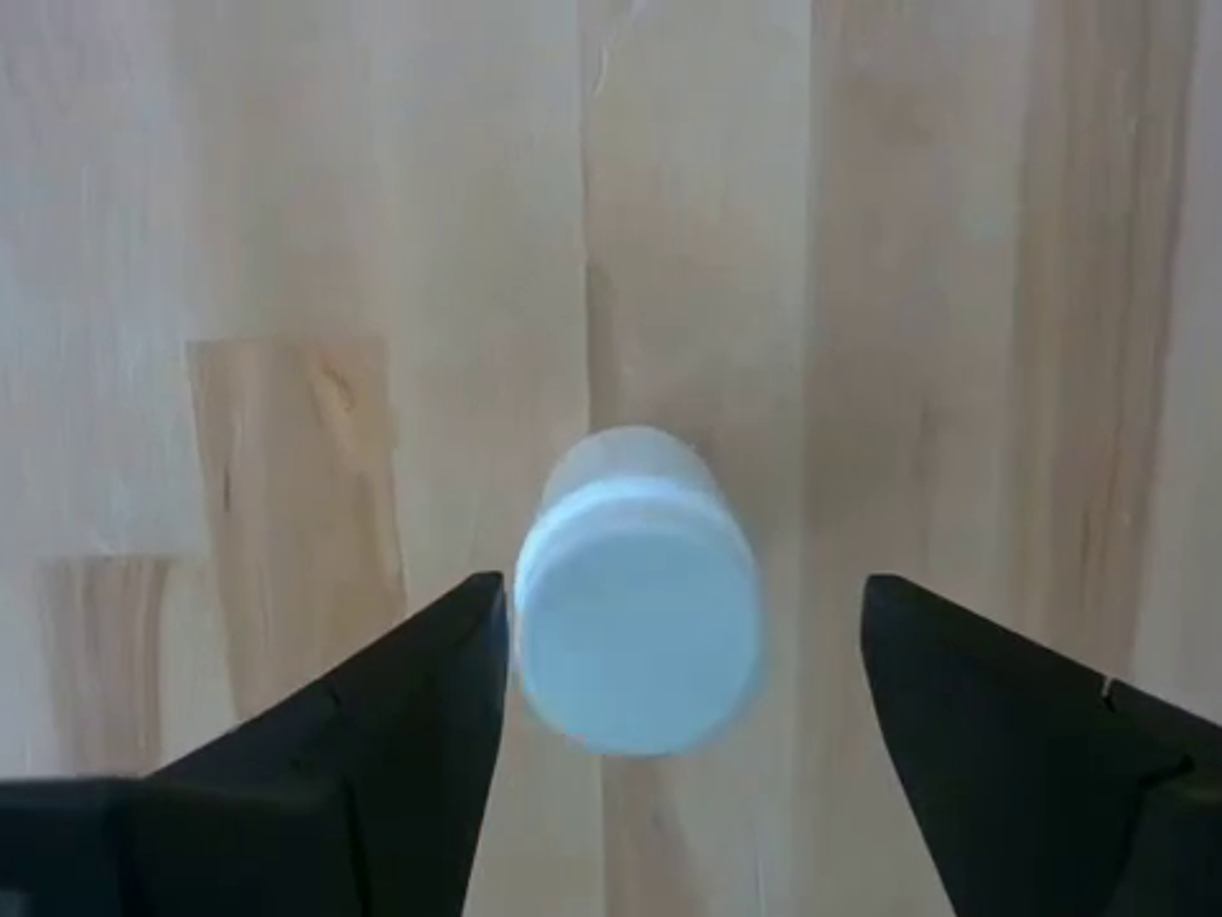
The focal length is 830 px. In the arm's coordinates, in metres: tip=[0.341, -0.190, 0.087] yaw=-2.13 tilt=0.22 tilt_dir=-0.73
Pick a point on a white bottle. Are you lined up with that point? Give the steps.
White bottle: at (637, 571)
Spot straight below the gripper: (679, 582)
Offset right in the image ≈ -0.006 m
Offset up in the image ≈ 0.002 m
Image right, in the arm's axes = (cos(yaw), sin(yaw)) = (cos(-2.13), sin(-2.13)) = (-0.531, -0.848)
Image up, in the arm's axes = (-sin(yaw), cos(yaw)) = (0.848, -0.531)
Move = offset right × image right + offset up × image up = -0.006 × (-0.531, -0.848) + 0.002 × (0.848, -0.531) = (0.005, 0.004) m
Goal = tip + move = (0.341, -0.190) + (0.005, 0.004) = (0.346, -0.186) m
Distance to move = √(0.005² + 0.004²) = 0.006 m
Lined up (within 0.02 m)? 0.006 < 0.02, so yes
